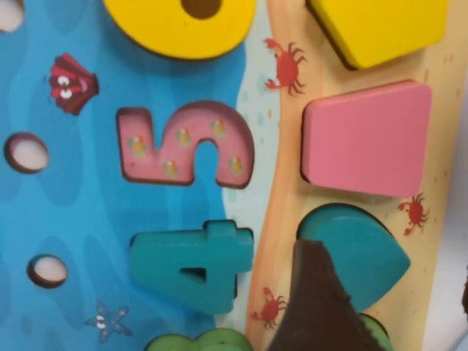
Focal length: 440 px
<question>gripper aperture needed for the pink block at 365,140?
A: 3.0 in
B: 6.6 in
C: 1.4 in</question>
<answer>C</answer>
